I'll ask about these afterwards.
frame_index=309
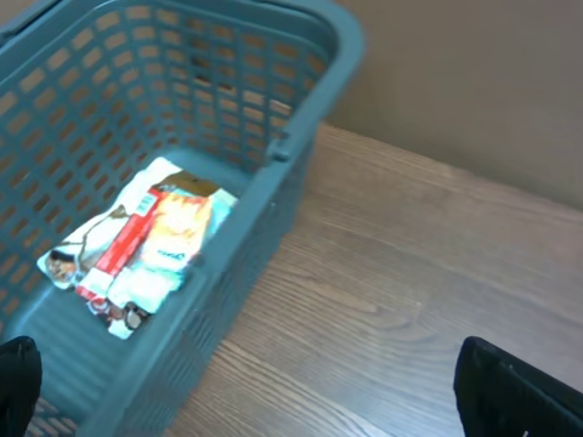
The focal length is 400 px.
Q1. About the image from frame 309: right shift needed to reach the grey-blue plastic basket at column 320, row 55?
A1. Yes.

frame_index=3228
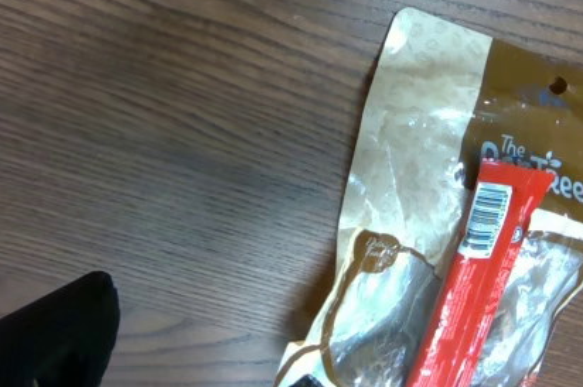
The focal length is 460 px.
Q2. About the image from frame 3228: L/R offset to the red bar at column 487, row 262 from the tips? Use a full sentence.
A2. Taken left-right from the claw, the red bar at column 487, row 262 is located 5.8cm right.

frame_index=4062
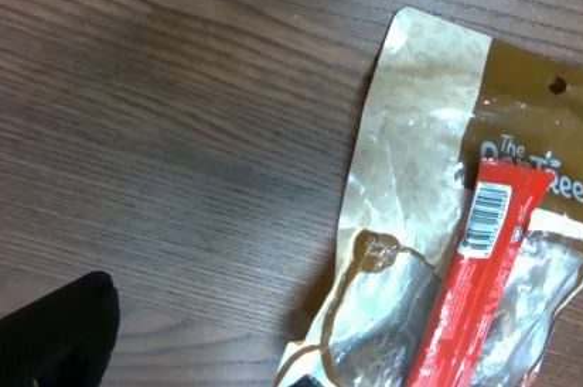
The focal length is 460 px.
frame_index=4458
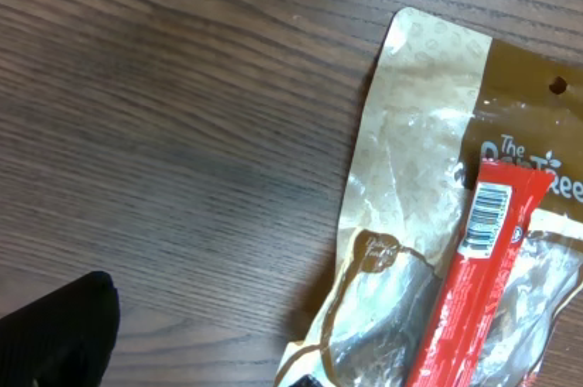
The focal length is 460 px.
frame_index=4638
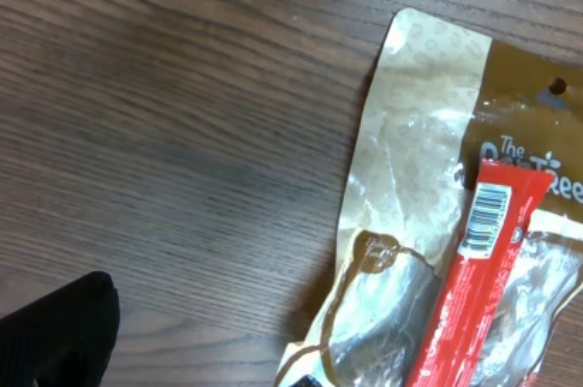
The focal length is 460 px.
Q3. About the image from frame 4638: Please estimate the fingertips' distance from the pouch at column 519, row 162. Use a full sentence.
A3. The separation between the fingertips and the pouch at column 519, row 162 measures 12.8cm.

